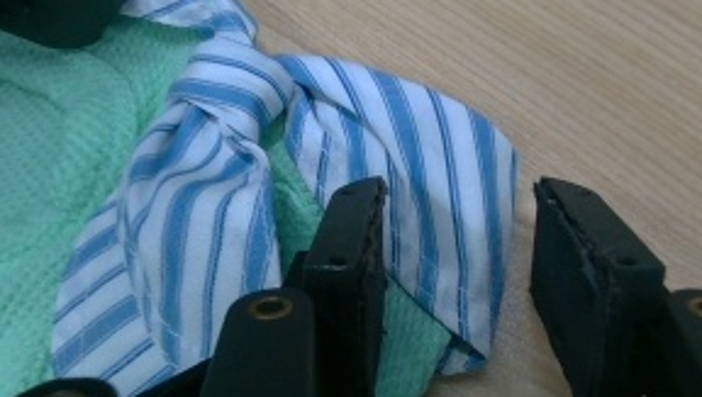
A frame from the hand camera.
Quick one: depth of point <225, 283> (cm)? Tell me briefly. The distance from the camera to point <225, 283> is 8.7 cm.
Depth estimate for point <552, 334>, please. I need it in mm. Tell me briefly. The z-distance from the camera to point <552, 334> is 84 mm.
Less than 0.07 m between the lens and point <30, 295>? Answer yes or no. No.
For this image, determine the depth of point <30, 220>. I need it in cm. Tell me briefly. Point <30, 220> appears at a camera distance of 10.6 cm.
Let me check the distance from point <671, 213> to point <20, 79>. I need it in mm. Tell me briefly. The segment joining point <671, 213> and point <20, 79> has a length of 157 mm.
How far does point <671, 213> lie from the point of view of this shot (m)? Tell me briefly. Point <671, 213> lies at roughly 0.110 m from the camera.
